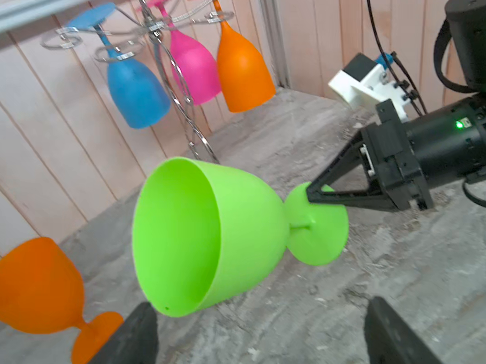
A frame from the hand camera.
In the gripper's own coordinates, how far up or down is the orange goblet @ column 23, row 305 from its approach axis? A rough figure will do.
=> Down: 19 cm.
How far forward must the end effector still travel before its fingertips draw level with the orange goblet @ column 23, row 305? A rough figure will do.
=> ~15 cm.
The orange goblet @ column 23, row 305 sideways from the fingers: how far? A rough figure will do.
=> Left: 24 cm.
